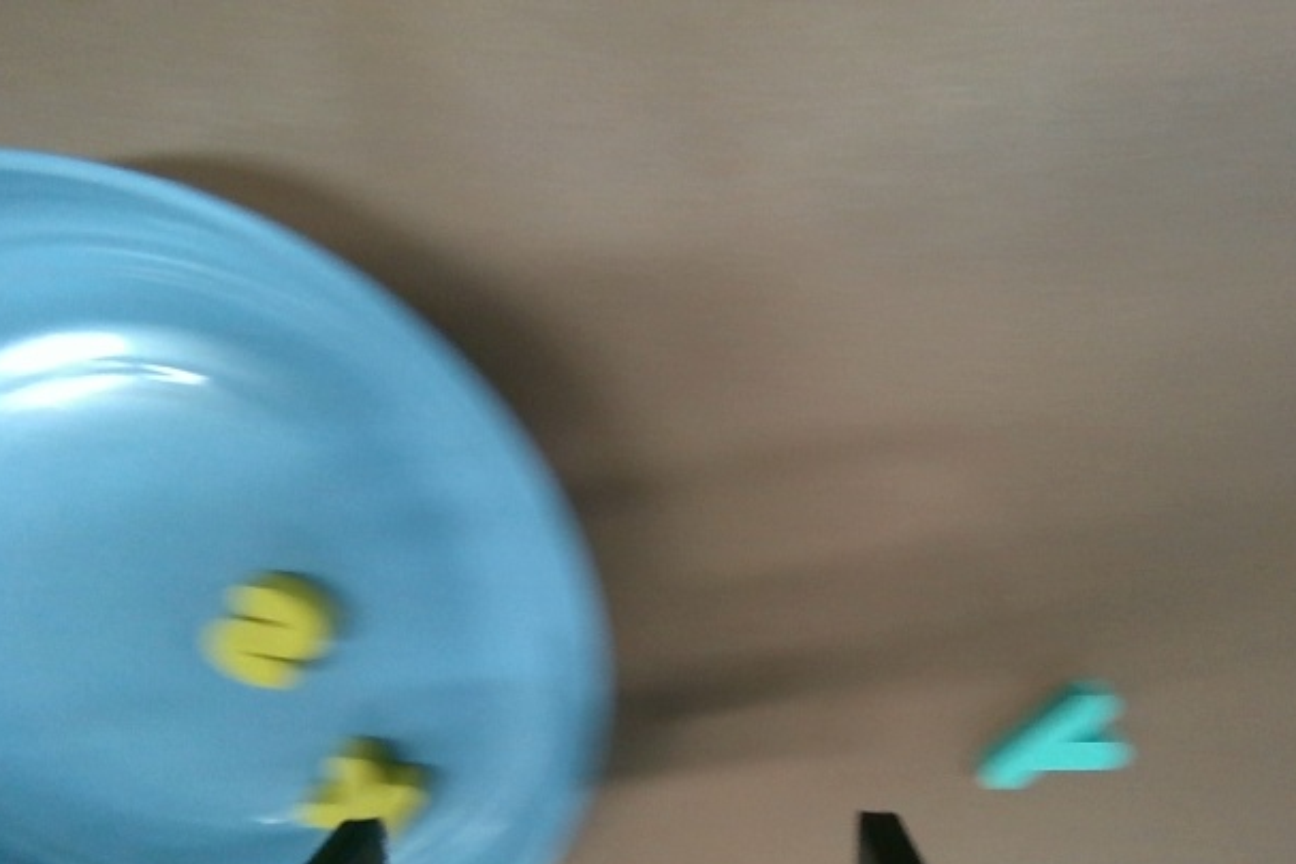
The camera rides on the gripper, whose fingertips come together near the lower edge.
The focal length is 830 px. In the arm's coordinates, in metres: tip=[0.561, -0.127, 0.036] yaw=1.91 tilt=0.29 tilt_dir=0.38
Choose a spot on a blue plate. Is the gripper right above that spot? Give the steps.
Blue plate: at (216, 410)
Going straight down, the gripper lands at: (632, 705)
Error right in the image ≈ -0.082 m
Error up in the image ≈ 0.079 m
Image right, in the arm's axes = (cos(yaw), sin(yaw)) = (cos(1.91), sin(1.91)) = (-0.333, 0.943)
Image up, in the arm's axes = (-sin(yaw), cos(yaw)) = (-0.943, -0.333)
Move = error right × image right + error up × image up = -0.082 × (-0.333, 0.943) + 0.079 × (-0.943, -0.333) = (-0.047, -0.104) m
Goal = tip + move = (0.561, -0.127) + (-0.047, -0.104) = (0.514, -0.231) m
Length of the move = √((-0.047)² + (-0.104)²) = 0.114 m
Lined up (within 0.02 m)? 0.114 ≥ 0.02, so no
